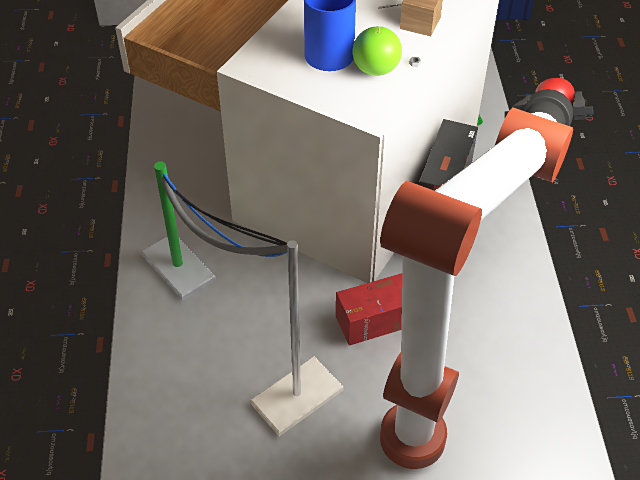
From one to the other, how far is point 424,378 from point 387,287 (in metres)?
0.333

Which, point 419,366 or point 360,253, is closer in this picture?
point 419,366

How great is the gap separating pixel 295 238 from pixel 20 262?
1151mm

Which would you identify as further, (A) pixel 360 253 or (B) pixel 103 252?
(B) pixel 103 252

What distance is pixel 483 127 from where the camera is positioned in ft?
6.257

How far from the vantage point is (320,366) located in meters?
1.531

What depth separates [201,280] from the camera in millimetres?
1642

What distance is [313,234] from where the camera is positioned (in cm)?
164.2

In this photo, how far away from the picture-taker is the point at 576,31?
3.175 metres

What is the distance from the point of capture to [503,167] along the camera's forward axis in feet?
3.651

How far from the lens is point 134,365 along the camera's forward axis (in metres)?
1.549

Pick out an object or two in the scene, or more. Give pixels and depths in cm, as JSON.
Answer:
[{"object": "box", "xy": [370, 309], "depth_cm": 153.7}]

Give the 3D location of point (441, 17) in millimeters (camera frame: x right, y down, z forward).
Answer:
(199, -365, 1564)

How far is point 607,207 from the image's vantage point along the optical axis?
2674 millimetres

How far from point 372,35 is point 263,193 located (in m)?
0.356

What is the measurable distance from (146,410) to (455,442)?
0.484 metres

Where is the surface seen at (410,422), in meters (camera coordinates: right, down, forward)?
(0.130, 0.262, 1.368)
